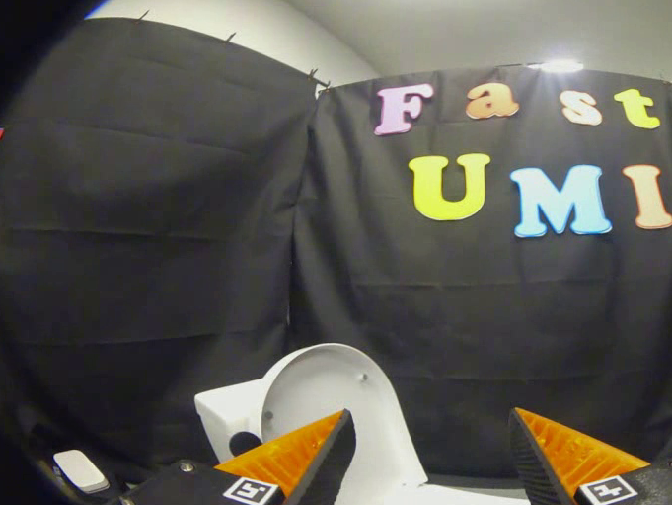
**Guess how far the spot at (651, 143) is from the lens. (Unit: metres)**
approximately 0.77 m

**Find which of the spot at (638, 350) and the spot at (319, 150) lies farther from the camera.**
the spot at (319, 150)

**Looking at this photo, what's the depth of the spot at (426, 147)? (Unit: metres)**
approximately 1.28 m

**Depth estimate for the spot at (380, 58), please. (Unit: metres)**
approximately 2.90 m

**What's the distance to the spot at (349, 249) from the camera position? (Unit: metres)**
approximately 1.28 m

